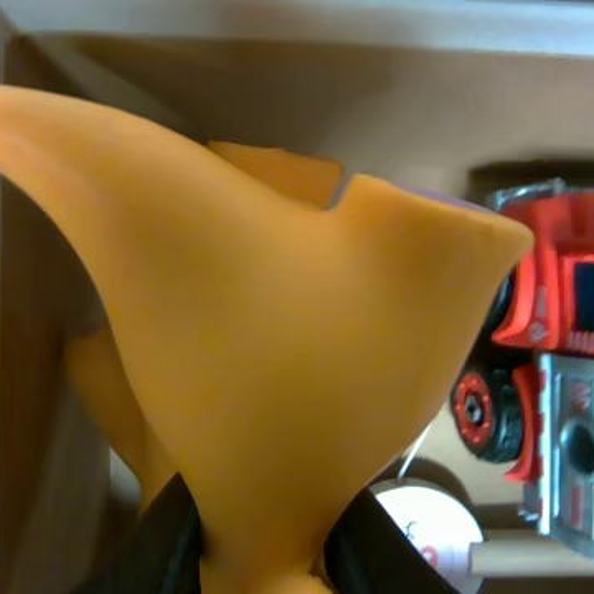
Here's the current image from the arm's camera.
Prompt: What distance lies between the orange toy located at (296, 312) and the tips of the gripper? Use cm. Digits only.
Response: 4.1

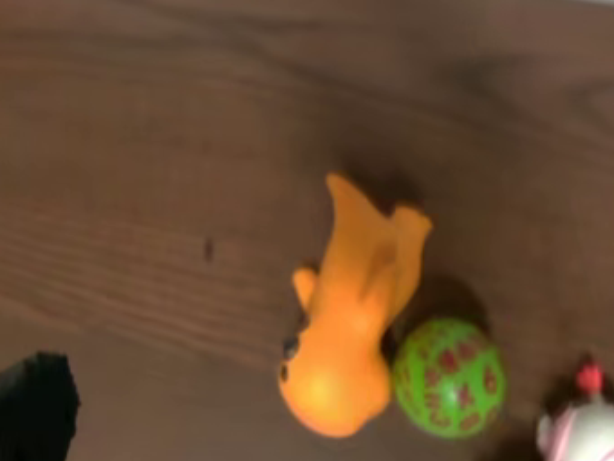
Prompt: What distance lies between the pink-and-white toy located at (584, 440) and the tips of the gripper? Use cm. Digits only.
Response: 29.1

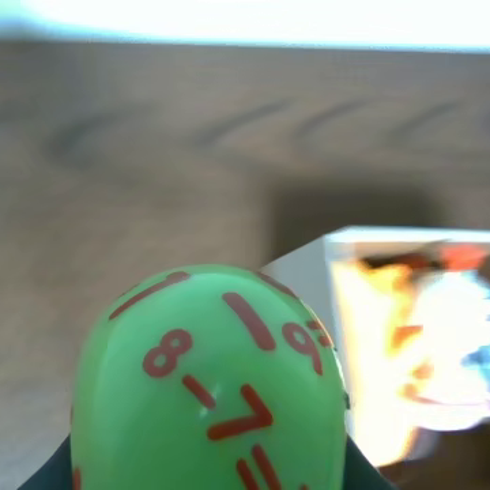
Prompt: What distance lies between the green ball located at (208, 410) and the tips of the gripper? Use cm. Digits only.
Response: 3.5

